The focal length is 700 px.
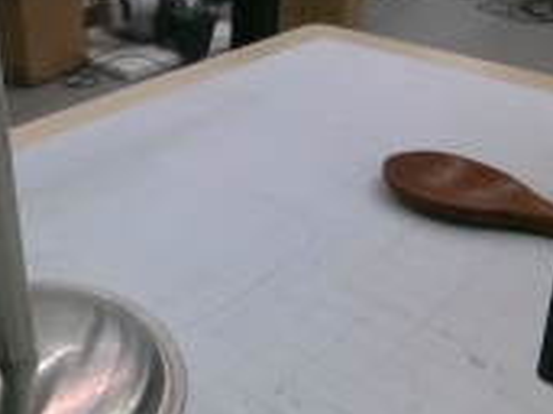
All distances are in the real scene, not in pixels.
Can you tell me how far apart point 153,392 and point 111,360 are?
0.03 metres

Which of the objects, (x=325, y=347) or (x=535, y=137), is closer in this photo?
(x=325, y=347)

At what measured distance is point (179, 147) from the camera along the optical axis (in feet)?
1.70

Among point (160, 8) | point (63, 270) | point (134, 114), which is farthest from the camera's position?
point (160, 8)

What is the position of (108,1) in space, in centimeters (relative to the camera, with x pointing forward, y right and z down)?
(252.3, -62.1, -75.7)

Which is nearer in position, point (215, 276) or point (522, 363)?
point (522, 363)

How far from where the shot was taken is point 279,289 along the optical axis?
379mm

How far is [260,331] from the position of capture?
13.70 inches

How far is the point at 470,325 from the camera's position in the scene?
14.48 inches

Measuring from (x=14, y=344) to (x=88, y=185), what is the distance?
0.618 ft

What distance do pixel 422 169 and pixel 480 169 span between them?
0.121ft

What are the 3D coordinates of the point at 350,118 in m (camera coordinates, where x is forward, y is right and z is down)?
(0.586, 0.057, -0.072)

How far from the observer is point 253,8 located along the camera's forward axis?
1.77 metres

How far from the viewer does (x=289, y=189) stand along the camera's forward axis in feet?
1.56

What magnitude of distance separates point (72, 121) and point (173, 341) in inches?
11.00

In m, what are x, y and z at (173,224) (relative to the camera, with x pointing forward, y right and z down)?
(0.425, -0.064, 0.011)

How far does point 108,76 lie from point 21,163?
1.88 metres

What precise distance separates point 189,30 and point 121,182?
2.11 meters

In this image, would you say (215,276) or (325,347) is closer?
(325,347)

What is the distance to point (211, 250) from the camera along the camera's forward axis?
15.89 inches

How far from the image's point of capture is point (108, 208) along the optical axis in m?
0.43

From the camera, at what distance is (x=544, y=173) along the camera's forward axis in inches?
20.64

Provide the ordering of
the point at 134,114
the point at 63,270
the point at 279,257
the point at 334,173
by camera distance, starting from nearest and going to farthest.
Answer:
the point at 63,270
the point at 279,257
the point at 334,173
the point at 134,114
